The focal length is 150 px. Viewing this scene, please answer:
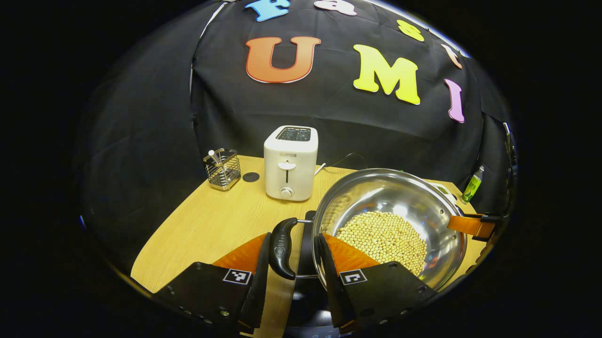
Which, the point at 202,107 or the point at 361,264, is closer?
the point at 361,264

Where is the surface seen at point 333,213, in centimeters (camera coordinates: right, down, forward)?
(5.1, 7.2, 21.2)

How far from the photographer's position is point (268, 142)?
1.031 ft

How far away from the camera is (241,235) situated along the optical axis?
0.255 meters

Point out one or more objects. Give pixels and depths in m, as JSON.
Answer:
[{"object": "pot", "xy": [391, 220], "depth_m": 0.225}, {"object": "black loop handle", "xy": [282, 249], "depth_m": 0.119}]

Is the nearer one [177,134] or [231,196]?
[231,196]

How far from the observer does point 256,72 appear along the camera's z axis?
0.457 m

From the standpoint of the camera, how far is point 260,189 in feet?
1.297

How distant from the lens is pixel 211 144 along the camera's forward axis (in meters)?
0.608

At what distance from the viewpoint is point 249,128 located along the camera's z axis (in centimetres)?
57.4

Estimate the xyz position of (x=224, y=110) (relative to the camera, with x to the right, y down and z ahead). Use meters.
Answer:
(-0.317, -0.294, 0.531)

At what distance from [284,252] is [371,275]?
80 mm

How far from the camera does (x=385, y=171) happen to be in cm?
24.6

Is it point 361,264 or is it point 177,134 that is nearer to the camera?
point 361,264

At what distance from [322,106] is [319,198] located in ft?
1.328

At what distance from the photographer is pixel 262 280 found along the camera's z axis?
71mm

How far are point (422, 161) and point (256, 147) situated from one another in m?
0.810

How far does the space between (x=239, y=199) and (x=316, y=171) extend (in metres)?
0.277
